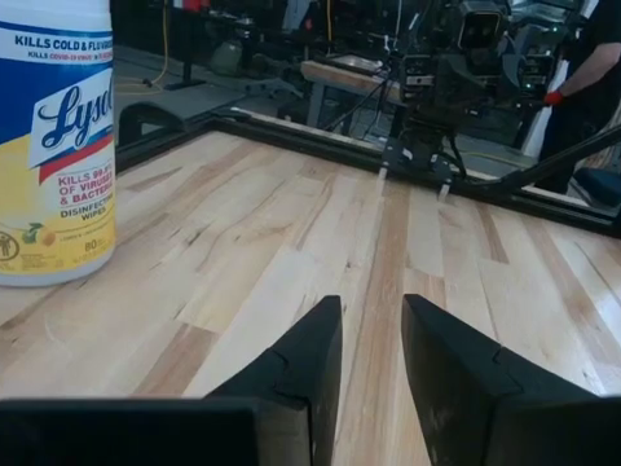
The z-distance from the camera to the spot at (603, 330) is 415 mm.
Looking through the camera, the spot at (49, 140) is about 282 mm away.
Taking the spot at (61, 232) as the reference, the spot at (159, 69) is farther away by 4362 mm.
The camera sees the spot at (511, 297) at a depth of 442 mm.
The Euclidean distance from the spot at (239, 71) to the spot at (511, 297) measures 4835 mm.
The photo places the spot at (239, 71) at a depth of 4781 mm.
